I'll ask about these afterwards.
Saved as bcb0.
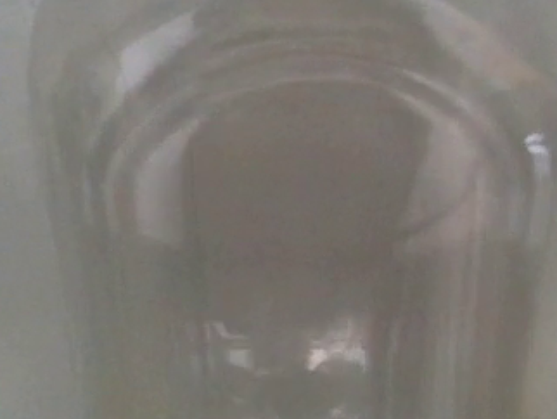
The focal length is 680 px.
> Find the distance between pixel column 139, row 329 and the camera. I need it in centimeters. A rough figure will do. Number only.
11
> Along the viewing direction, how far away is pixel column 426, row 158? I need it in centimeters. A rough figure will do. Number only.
11
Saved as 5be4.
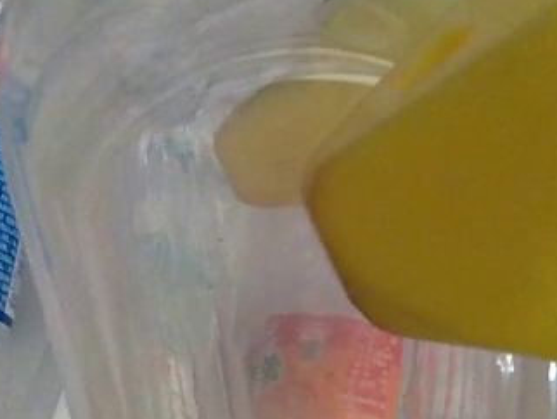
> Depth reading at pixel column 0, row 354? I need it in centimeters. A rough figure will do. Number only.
25
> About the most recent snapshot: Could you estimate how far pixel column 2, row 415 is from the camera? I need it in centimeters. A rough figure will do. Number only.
24
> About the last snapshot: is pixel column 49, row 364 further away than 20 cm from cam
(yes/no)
yes
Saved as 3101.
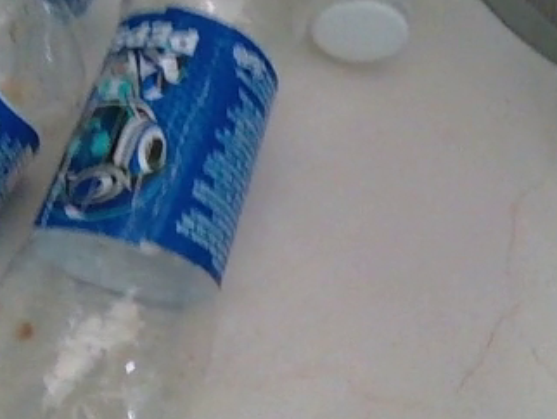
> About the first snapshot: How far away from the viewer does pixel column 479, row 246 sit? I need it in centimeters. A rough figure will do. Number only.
11
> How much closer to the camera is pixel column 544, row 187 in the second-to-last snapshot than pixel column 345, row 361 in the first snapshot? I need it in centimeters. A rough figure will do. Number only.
8
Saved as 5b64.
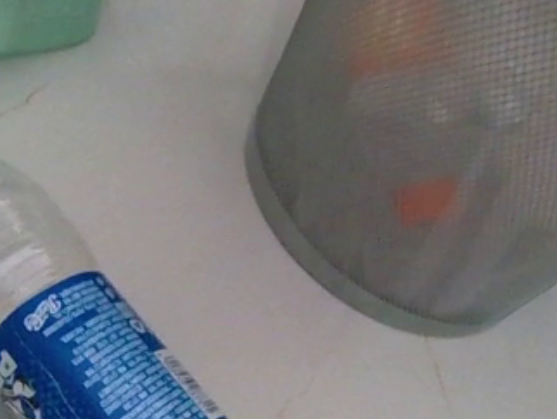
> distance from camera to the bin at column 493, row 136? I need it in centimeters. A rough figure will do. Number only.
27
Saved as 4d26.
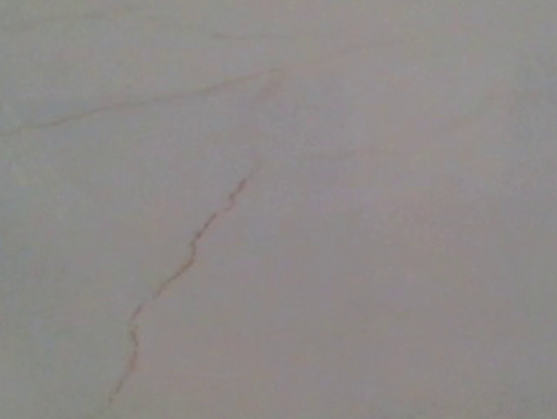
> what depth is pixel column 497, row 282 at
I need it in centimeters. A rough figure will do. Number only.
19
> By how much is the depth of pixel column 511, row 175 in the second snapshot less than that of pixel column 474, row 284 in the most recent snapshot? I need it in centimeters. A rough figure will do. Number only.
16
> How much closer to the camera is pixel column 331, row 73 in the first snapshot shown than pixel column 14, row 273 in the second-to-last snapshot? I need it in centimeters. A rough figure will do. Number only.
14
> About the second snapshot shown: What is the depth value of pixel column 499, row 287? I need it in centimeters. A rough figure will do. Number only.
4
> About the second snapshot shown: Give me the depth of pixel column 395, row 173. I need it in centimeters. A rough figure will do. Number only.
4
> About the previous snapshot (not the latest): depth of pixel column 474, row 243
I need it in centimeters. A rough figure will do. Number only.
31
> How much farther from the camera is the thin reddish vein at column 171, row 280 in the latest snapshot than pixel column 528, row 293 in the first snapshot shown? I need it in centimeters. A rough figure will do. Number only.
10
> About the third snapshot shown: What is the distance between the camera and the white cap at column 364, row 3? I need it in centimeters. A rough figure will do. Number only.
26
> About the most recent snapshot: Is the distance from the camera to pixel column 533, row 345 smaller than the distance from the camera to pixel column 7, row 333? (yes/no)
yes
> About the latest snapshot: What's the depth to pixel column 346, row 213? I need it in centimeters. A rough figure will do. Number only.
23
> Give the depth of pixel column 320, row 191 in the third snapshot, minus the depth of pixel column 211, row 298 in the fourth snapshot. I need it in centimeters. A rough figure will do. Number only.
-7
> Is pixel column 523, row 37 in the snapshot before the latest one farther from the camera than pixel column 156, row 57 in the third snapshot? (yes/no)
yes
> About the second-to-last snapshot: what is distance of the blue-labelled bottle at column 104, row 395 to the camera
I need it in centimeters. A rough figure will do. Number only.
22
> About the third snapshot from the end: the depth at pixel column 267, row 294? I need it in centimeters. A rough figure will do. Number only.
25
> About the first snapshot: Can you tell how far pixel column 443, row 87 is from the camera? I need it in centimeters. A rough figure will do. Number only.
11
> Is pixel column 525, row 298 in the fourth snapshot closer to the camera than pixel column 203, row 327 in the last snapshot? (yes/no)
no
